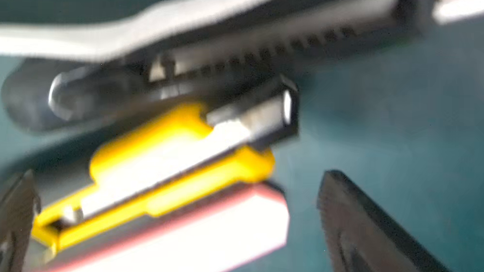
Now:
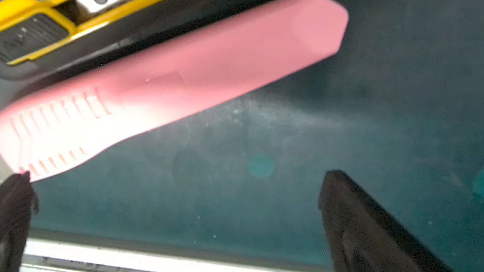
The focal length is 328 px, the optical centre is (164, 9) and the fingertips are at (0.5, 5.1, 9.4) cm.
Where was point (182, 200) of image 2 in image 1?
out of view
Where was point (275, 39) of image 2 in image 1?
[228, 236]
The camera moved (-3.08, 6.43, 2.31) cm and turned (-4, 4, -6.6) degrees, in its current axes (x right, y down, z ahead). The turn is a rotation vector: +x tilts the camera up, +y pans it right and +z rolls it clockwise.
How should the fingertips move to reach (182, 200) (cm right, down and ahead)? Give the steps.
In image 1: out of view, so can't triangulate
Depth: about 15.0 cm
Right of the camera: about 0.8 cm
Down from the camera: about 8.2 cm
From the fingertips = (right, down, depth) - fingertips = (0.8, 8.2, 15.0) - (0.5, 5.1, 9.4) = (0.3, 3.1, 5.6) cm
Between the fingers? no
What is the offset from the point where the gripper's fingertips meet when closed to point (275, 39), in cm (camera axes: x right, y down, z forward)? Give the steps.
In image 1: (228, 236)
Lens distortion: small, but non-square pixels can throw off triangulation
Depth: about 11.0 cm
Right of the camera = (x - centre x) * depth / focal length = (275 - 164) * 11.0 / 328 = 3.7 cm
Down from the camera = (y - centre y) * depth / focal length = (39 - 9) * 11.0 / 328 = 1.0 cm
From the fingertips = (right, down, depth) - fingertips = (3.7, 1.0, 11.0) - (0.5, 5.1, 9.4) = (3.2, -4.1, 1.6) cm
Between the fingers? no
